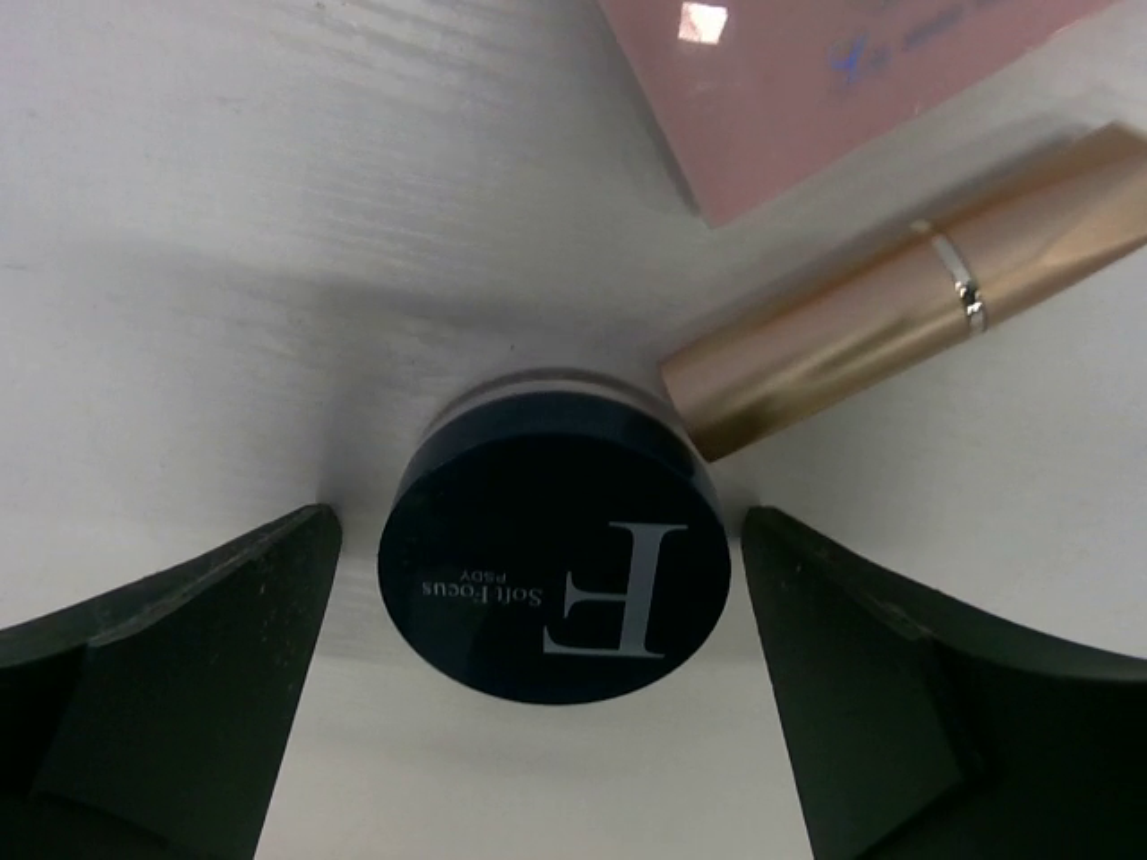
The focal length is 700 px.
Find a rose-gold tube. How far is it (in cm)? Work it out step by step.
Pixel: (896, 314)
Edge pixels: (895, 241), (948, 346)
Apparent size = √((948 − 895)² + (346 − 241)²) = 118 px
Real size ≈ 1.9 cm
Distance = focal length × real size / apparent size = 700 × 1.9 / 118 = 11.3 cm
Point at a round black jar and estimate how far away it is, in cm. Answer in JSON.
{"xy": [558, 565], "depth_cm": 12.4}
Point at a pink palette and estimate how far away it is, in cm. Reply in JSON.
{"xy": [825, 92], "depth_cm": 10.4}
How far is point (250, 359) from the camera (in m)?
0.131
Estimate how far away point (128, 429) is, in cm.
13.9
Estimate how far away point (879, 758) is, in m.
0.087
